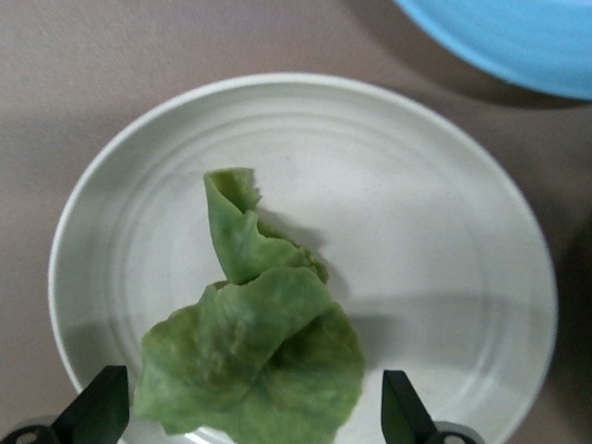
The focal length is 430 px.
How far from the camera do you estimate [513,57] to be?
13.5cm

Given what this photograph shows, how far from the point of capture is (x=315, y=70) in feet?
0.525

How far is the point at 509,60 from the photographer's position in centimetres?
13.5

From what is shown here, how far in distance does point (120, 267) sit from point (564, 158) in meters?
0.183

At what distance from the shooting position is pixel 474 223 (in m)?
0.162

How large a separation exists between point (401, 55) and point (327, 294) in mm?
94

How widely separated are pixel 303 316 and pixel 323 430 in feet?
0.202

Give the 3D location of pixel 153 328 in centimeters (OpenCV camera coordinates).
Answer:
(-6.1, 4.6, 18.1)

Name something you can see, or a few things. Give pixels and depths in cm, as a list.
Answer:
- lettuce (257, 346): 16.5 cm
- beige plate (423, 245): 17.3 cm

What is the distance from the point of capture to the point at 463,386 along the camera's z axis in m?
0.186

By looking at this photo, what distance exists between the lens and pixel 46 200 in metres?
0.185

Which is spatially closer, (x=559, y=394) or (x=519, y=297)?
(x=519, y=297)

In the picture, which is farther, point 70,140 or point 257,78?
point 70,140

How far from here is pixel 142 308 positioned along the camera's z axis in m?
0.194

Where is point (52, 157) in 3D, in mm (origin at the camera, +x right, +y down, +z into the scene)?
(-103, -27, 178)

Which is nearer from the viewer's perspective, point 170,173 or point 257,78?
point 257,78

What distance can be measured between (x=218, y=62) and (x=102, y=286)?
107 mm

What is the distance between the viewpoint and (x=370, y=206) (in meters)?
0.171
